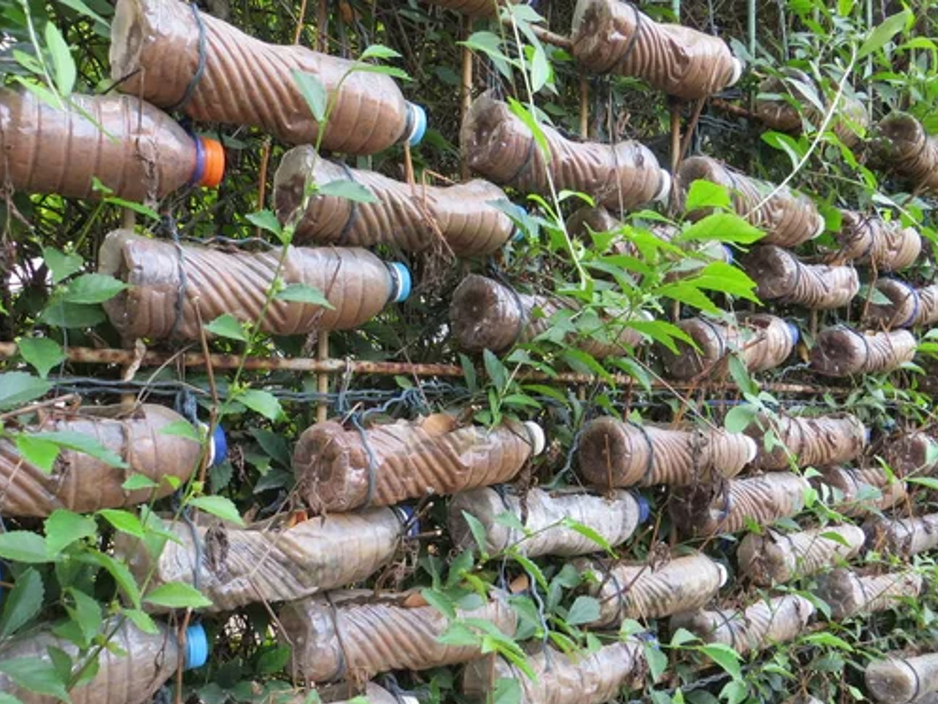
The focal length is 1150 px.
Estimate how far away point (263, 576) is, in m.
0.801
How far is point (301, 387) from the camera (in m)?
0.879
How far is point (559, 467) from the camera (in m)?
1.059
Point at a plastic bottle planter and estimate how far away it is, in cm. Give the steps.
Position in the image: (240, 287)
Endpoints: (100, 268), (406, 291)
Size in pixels = sqrt((406 - 100)**2 + (291 - 268)**2) = 307 px
True size ~ 20.8 cm
Distance = focal length * true size / size in pixels = 1150 * 20.8 / 307 = 77.9 cm
